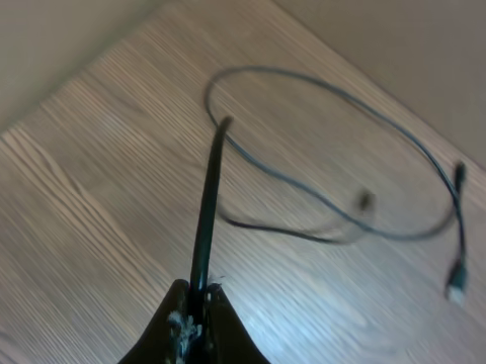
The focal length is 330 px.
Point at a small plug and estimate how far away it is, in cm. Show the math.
Pixel: (457, 282)
Endpoints: (453, 302), (460, 259)
Apparent size = sqrt((460 - 453)**2 + (302 - 259)**2) = 44 px
True size ~ 5.2 cm
Distance from the camera = focal length * true size / apparent size = 330 * 5.2 / 44 = 39.0 cm
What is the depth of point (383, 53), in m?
0.406
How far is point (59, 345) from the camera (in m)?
0.352
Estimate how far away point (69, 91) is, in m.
0.429
